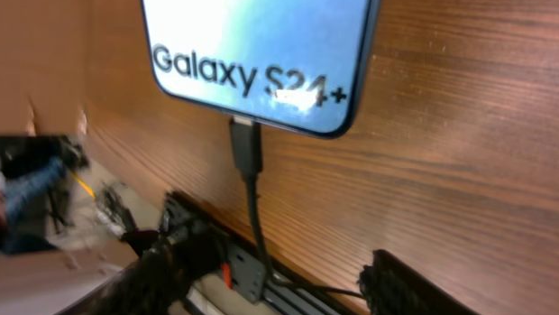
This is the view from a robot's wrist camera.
farther from viewpoint pixel [66, 82] vs pixel [313, 158]: pixel [66, 82]
farther from viewpoint pixel [302, 232] vs pixel [78, 209]: pixel [78, 209]
farther from viewpoint pixel [545, 209] vs pixel [346, 226]: pixel [346, 226]
